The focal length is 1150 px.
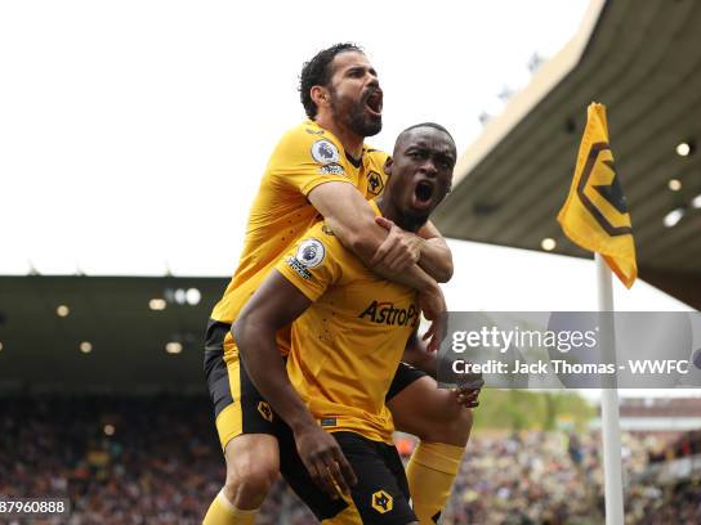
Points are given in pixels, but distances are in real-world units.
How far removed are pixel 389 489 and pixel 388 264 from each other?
0.77m

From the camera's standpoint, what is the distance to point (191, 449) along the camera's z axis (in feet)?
113

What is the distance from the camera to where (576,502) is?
1171 inches

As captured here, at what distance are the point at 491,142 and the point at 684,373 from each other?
15.2 m

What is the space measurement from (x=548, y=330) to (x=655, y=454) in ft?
89.7

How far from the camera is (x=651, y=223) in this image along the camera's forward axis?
25599mm

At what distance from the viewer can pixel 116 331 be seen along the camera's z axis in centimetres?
3187

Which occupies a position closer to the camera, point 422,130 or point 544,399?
point 422,130

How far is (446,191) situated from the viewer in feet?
13.4

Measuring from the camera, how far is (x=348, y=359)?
412cm

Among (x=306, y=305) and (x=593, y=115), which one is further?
(x=593, y=115)

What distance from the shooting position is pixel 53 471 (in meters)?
31.8

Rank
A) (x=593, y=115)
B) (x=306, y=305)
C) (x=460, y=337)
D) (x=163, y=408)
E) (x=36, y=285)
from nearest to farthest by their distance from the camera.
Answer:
(x=306, y=305) < (x=460, y=337) < (x=593, y=115) < (x=36, y=285) < (x=163, y=408)

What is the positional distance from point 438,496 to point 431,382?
51 cm

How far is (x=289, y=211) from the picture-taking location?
4597mm

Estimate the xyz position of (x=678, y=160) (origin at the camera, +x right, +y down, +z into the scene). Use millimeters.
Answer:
(6221, -1943, 21715)

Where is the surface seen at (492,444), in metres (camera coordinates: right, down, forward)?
(5.12, 6.55, 41.22)

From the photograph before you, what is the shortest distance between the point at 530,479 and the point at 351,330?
30.8 meters

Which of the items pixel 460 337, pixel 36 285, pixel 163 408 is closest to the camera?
pixel 460 337

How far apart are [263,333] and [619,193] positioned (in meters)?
3.79

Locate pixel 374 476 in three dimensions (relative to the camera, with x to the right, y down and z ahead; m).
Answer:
(0.08, 0.73, 3.91)

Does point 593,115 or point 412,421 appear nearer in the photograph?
point 412,421

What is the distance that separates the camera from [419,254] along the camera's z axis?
415cm
